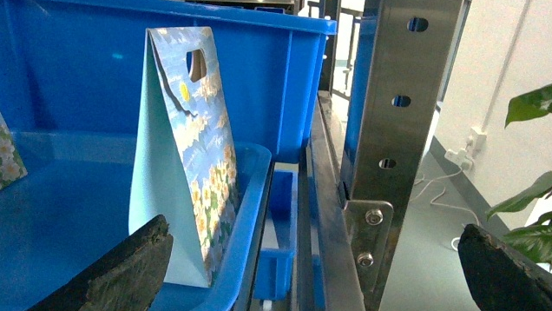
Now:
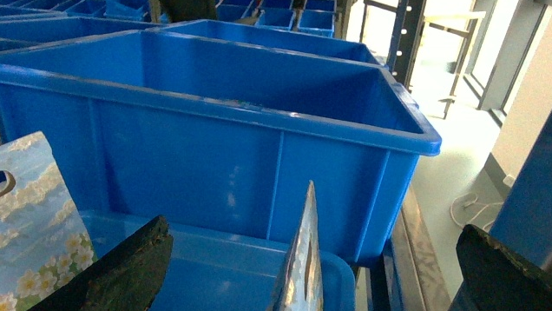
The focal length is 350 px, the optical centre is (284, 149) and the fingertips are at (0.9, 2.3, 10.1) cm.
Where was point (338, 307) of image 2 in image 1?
[254, 170]
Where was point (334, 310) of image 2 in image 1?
[250, 174]
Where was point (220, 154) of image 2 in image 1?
[138, 49]
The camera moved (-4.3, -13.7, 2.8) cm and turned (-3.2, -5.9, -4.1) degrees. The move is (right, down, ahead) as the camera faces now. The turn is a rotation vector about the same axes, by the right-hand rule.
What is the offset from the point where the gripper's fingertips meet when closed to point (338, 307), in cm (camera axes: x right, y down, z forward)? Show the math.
Match in image 1: (254, 170)
Lens distortion: small
Without the rotation = (254, 170) rotated by (3.2, 5.9, 4.1) degrees = (289, 149)
Parallax in y = 149 − 307 = -158 px
Pixels from centre = 149 − 149 = 0 px
Depth = (focal length × move down − pixels from centre × move ahead) ÷ parallax = (350 × (-13.7) − 0 × 2.8) ÷ (-158) = (-4795 − 0) ÷ (-158) = -4795 ÷ (-158) = 30.3 cm
Right of the camera = (x − centre x) × depth ÷ focal length = (338 − 284) × 30.3 ÷ 350 = 4.7 cm
Down from the camera = (y − centre y) × depth ÷ focal length = (307 − 149) × 30.3 ÷ 350 = 13.7 cm
From the fingertips = (right, down, depth) − fingertips = (4.7, 13.7, 30.3) − (0.9, 2.3, 10.1) = (3.8, 11.4, 20.2) cm
Would the fingertips close on that exact spot? no
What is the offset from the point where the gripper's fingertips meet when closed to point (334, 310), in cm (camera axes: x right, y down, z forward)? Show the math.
Match in image 1: (250, 174)
Lens distortion: small
Without the rotation = (250, 174) rotated by (3.2, 5.9, 4.1) degrees = (285, 153)
Parallax in y = 153 − 310 = -157 px
Pixels from centre = 153 − 149 = 4 px
Depth = (focal length × move down − pixels from centre × move ahead) ÷ parallax = (350 × (-13.7) − 4 × 2.8) ÷ (-157) = (-4795 − 11.2) ÷ (-157) = -4806.2 ÷ (-157) = 30.6 cm
Right of the camera = (x − centre x) × depth ÷ focal length = (334 − 284) × 30.6 ÷ 350 = 4.4 cm
Down from the camera = (y − centre y) × depth ÷ focal length = (310 − 149) × 30.6 ÷ 350 = 14.1 cm
From the fingertips = (right, down, depth) − fingertips = (4.4, 14.1, 30.6) − (0.9, 2.3, 10.1) = (3.5, 11.8, 20.5) cm
Would the fingertips close on that exact spot? no
